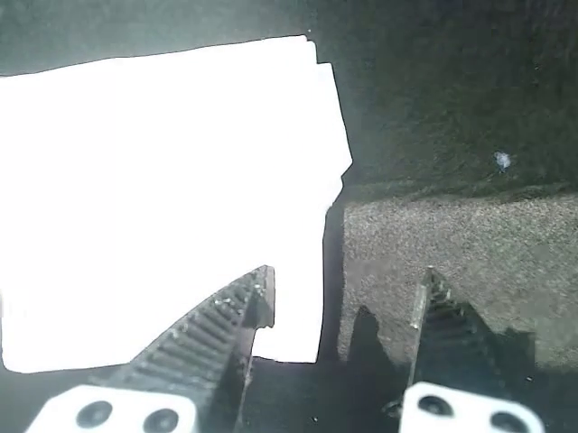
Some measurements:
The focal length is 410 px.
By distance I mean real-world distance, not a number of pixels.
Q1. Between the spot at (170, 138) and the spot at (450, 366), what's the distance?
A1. Somewhere around 6.4 inches.

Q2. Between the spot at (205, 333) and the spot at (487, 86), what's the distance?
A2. Somewhere around 6.5 inches.

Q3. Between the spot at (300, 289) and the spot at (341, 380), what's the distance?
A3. Somewhere around 2.2 inches.

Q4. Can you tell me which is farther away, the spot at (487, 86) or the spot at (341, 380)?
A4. The spot at (341, 380) sits farther back.

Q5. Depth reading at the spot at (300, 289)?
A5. About 8.4 inches from the camera.

